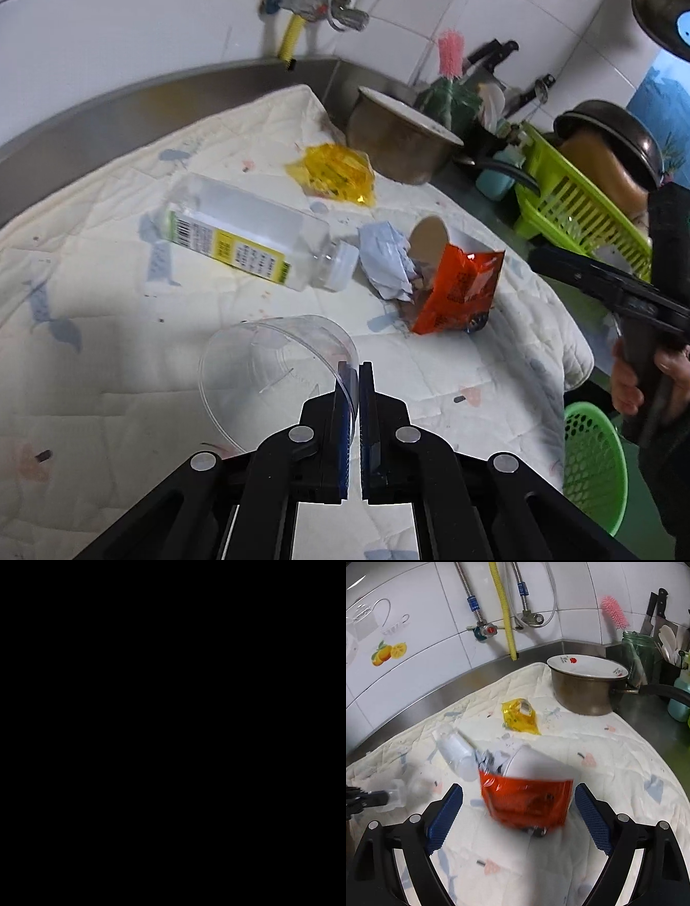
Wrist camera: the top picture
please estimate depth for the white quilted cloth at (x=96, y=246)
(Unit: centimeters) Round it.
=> 20 centimeters.
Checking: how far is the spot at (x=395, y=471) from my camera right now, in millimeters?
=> 69 millimeters.
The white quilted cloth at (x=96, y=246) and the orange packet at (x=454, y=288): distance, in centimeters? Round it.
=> 30 centimeters.
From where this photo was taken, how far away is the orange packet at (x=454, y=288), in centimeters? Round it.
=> 25 centimeters.
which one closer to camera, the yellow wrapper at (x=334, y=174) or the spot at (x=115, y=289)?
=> The spot at (x=115, y=289).
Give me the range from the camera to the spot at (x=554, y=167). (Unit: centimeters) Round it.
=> 43 centimeters.
